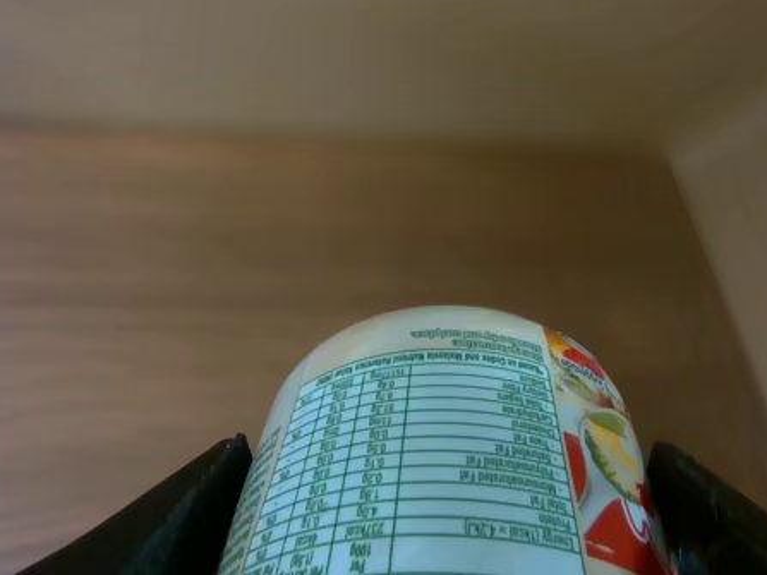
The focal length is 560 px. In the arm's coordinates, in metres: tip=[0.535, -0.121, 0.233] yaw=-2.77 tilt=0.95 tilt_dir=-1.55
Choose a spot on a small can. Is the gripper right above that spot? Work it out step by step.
Small can: at (450, 460)
Going straight down, the gripper lands at: (446, 468)
Gap right in the picture ~ -0.012 m
Gap up in the picture ~ -0.002 m
Picture right, in the arm's axes = (cos(yaw), sin(yaw)) = (cos(-2.77), sin(-2.77)) = (-0.932, -0.363)
Picture up, in the arm's axes = (-sin(yaw), cos(yaw)) = (0.363, -0.932)
Move = gap right * picture right + gap up * picture up = -0.012 * (-0.932, -0.363) + (-0.002) * (0.363, -0.932) = (0.010, 0.006) m
Goal = tip + move = (0.535, -0.121) + (0.010, 0.006) = (0.545, -0.115) m
Length of the move = sqrt(0.010**2 + 0.006**2) = 0.012 m
Lined up (within 0.02 m)? 0.012 < 0.02, so yes
